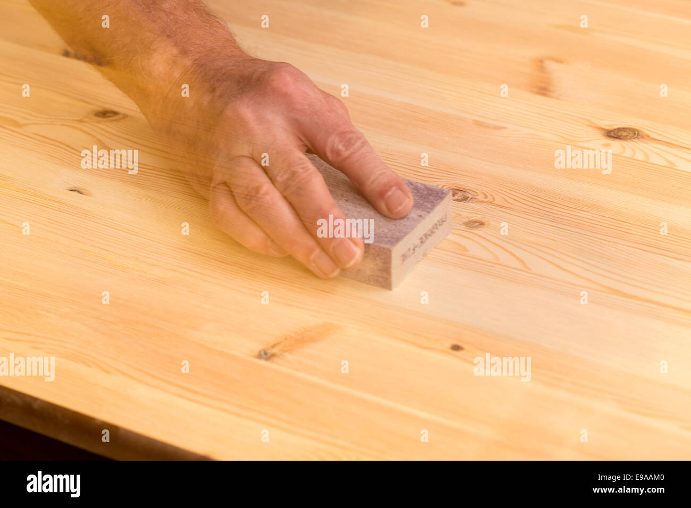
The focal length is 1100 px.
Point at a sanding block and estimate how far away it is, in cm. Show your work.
Pixel: (392, 231)
Edges: (306, 154), (430, 250)
Apparent size = √((430 − 306)² + (250 − 154)²) = 157 px
True size ≈ 8.3 cm
Distance = focal length × true size ÷ apparent size = 1100 × 8.3 ÷ 157 = 58.2 cm
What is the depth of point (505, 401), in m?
0.516
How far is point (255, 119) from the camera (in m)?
0.599
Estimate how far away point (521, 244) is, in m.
0.598
